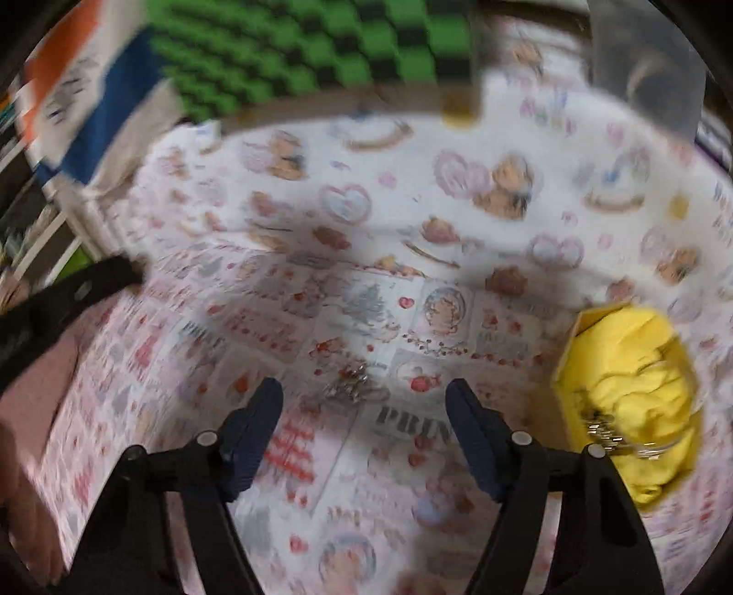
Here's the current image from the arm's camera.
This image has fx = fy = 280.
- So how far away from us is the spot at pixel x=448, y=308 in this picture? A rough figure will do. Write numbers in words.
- Eighteen centimetres
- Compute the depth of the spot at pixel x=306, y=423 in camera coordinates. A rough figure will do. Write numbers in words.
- Fifteen centimetres
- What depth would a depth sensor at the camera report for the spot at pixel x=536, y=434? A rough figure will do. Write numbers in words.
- Twelve centimetres
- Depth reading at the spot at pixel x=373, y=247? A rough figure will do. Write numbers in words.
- Twenty centimetres
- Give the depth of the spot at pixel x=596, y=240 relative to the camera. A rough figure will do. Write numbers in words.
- Eleven centimetres
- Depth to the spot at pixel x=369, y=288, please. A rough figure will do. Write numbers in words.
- Twenty centimetres
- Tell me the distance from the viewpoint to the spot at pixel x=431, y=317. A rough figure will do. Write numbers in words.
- Eighteen centimetres
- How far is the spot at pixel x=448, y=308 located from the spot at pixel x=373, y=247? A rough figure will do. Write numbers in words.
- Seven centimetres
